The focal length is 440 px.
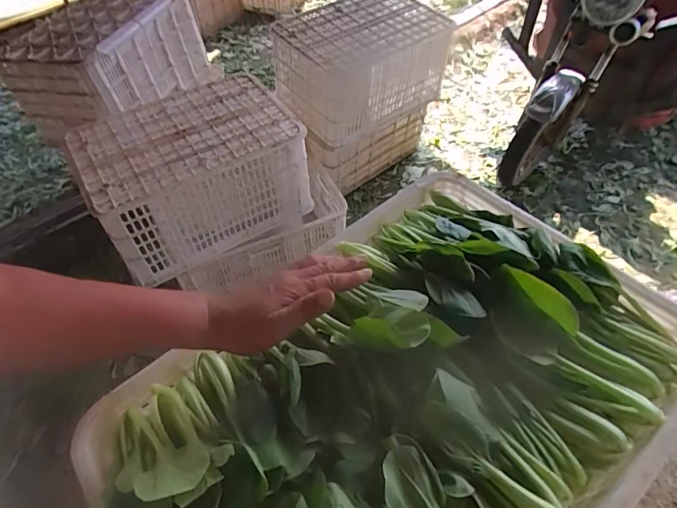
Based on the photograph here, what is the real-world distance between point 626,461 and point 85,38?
1602 mm

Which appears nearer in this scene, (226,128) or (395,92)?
(226,128)

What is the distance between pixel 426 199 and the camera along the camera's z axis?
68.0 centimetres

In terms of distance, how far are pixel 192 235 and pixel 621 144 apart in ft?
6.681

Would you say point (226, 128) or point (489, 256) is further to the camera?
point (226, 128)

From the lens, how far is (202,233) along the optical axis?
1.250 m

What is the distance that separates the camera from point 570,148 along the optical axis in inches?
86.41

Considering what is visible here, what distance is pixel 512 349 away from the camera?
0.464m

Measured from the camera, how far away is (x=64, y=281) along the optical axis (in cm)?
40.2

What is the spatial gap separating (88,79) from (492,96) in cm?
219.6

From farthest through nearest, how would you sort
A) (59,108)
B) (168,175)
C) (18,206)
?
(18,206) > (59,108) > (168,175)

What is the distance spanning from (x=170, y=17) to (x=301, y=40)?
460mm

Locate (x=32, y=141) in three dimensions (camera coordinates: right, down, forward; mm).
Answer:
(-1479, -542, 2137)

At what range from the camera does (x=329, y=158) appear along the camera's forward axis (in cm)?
169.5

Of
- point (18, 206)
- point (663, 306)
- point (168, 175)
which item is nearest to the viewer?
point (663, 306)

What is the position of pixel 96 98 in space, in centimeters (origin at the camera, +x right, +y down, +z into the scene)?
(-70.8, -45.5, 129.4)

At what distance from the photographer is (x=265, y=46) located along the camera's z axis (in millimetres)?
2504

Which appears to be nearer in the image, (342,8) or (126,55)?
(126,55)

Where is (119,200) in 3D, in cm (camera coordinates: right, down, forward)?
(-53.2, -13.0, 107.7)

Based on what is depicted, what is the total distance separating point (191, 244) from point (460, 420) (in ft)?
3.320

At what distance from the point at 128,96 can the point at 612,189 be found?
1994 millimetres

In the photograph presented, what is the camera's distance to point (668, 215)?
192.1 cm

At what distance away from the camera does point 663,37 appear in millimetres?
1690
